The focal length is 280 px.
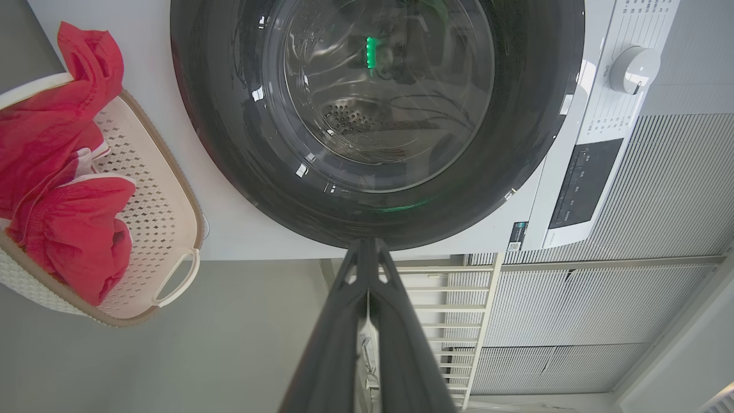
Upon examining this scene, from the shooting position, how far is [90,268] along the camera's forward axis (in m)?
0.366

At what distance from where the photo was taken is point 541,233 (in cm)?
59.8

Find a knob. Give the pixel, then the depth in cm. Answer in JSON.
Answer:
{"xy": [633, 69], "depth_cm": 43.2}

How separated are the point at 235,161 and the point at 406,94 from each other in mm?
283

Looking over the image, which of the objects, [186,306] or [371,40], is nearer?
[371,40]

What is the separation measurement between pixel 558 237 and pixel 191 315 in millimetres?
892

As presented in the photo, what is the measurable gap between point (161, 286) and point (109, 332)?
0.468 feet

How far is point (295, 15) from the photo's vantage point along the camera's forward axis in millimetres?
377

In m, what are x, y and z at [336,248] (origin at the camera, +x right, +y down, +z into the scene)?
(-0.056, 0.056, 0.508)

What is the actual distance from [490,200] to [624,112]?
1.051 ft

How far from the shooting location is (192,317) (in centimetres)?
68.2

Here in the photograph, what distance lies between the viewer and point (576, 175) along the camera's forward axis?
0.537 m

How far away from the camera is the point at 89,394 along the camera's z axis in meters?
0.423

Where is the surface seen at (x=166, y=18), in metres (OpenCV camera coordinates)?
(-0.287, -0.285, 0.378)

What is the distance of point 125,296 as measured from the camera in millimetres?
428

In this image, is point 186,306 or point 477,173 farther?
point 186,306

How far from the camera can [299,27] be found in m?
0.384

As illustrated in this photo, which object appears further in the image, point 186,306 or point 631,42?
point 186,306
